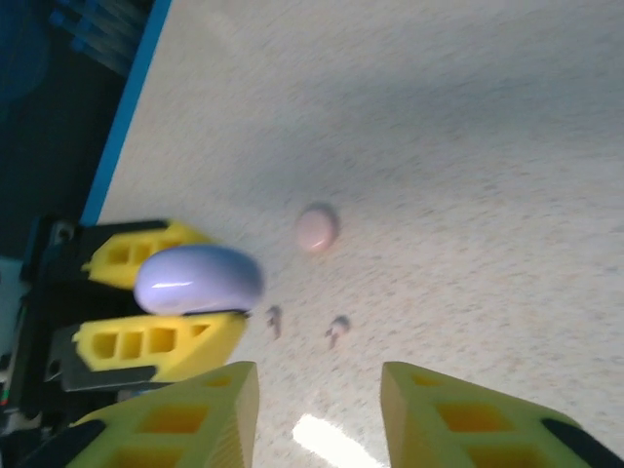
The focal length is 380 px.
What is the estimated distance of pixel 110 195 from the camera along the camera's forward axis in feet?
2.174

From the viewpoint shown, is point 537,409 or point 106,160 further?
point 106,160

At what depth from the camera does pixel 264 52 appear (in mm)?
539

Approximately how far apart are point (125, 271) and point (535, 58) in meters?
0.387

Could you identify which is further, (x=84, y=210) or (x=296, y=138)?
(x=84, y=210)

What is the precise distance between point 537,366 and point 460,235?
0.123 metres

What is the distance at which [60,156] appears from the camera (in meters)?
0.670

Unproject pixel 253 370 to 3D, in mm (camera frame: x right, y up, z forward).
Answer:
(-14, -31, 88)

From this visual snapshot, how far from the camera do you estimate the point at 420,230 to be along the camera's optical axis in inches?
14.59

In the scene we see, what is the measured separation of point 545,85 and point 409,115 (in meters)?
0.125

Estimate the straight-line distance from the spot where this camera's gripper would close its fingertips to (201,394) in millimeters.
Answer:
31

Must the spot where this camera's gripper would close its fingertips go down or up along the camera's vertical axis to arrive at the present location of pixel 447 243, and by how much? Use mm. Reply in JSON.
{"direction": "up", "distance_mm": 30}

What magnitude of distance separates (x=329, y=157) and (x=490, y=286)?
0.223m

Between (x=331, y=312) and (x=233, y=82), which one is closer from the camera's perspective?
(x=331, y=312)

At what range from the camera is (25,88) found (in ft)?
1.997

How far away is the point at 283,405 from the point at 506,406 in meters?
0.375

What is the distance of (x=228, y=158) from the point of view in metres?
0.529

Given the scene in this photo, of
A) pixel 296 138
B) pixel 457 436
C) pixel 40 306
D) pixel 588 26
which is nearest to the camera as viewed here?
pixel 457 436

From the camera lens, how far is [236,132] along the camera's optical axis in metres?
0.533

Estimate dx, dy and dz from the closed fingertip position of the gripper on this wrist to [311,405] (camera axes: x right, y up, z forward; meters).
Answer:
(-0.003, -0.136, 0.296)

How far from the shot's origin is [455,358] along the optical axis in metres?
0.330

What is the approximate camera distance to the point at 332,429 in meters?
0.372

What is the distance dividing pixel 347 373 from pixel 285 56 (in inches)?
16.25

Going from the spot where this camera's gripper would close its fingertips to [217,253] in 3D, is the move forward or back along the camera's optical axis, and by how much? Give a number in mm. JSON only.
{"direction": "forward", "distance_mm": 48}

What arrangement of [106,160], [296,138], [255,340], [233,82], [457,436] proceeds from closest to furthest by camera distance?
1. [457,436]
2. [255,340]
3. [296,138]
4. [233,82]
5. [106,160]

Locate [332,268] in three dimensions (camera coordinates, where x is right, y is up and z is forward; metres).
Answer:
(0.021, -0.033, 0.410)

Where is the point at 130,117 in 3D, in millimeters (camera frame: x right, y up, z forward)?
(-337, 222, 697)
